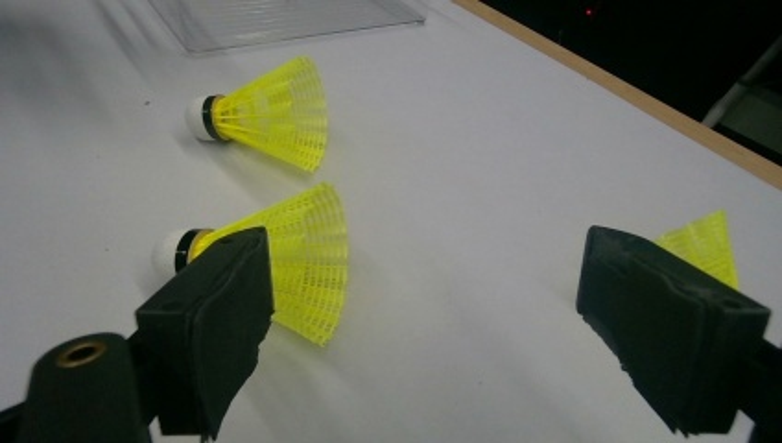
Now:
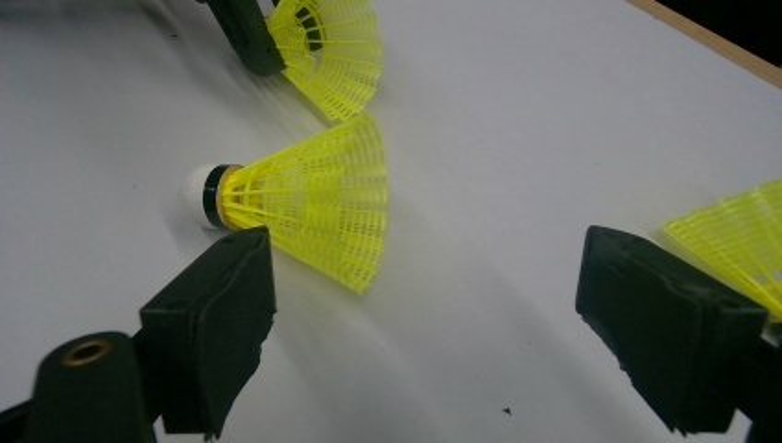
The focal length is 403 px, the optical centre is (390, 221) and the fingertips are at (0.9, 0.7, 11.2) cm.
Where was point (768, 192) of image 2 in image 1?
[698, 229]
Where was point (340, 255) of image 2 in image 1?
[304, 309]
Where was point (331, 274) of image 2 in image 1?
[294, 328]
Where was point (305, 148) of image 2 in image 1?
[270, 212]
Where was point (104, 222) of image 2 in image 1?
[76, 286]
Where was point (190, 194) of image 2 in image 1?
[162, 258]
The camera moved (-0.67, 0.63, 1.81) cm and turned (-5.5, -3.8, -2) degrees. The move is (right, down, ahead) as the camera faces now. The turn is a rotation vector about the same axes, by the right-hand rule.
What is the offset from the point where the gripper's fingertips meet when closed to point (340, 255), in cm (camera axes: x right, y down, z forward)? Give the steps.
In image 1: (304, 309)
Lens distortion: small
Without the rotation = (304, 309) rotated by (5.5, 3.8, 2) degrees = (330, 266)
Shift in y = 266 − 255 = 11 px
Pixels from centre = 266 − 221 = 45 px
Depth = (focal length × move down − pixels from centre × move ahead) ÷ shift = (403 × 0.63 − 45 × 1.81) ÷ 11 = (253.89 − 81.45) ÷ 11 = 172.44 ÷ 11 = 15.7 cm
Right of the camera = (x − centre x) × depth ÷ focal length = (340 − 390) × 15.7 ÷ 403 = -1.9 cm
Down from the camera = (y − centre y) × depth ÷ focal length = (255 − 221) × 15.7 ÷ 403 = 1.3 cm
Offset = (right, down, depth) − fingertips = (-1.9, 1.3, 15.7) − (0.9, 0.7, 11.2) = (-2.8, 0.6, 4.5) cm
Would closing now pinch that exact spot? no
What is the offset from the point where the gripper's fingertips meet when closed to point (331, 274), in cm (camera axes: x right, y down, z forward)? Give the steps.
In image 1: (294, 328)
Lens distortion: small
Without the rotation = (294, 328) rotated by (5.5, 3.8, 2) degrees = (321, 284)
Shift in x = 321 − 331 = -10 px
Pixels from centre = 321 − 390 = -69 px
Depth = (focal length × move right − pixels from centre × move ahead) ÷ shift = (403 × (-0.67) − (-69) × 1.81) ÷ (-10) = (-270.01 − (-124.89)) ÷ (-10) = -145.12 ÷ (-10) = 14.5 cm
Right of the camera = (x − centre x) × depth ÷ focal length = (331 − 390) × 14.5 ÷ 403 = -2.1 cm
Down from the camera = (y − centre y) × depth ÷ focal length = (274 − 221) × 14.5 ÷ 403 = 1.9 cm
Offset = (right, down, depth) − fingertips = (-2.1, 1.9, 14.5) − (0.9, 0.7, 11.2) = (-3.0, 1.2, 3.3) cm
Would closing now pinch that exact spot? no
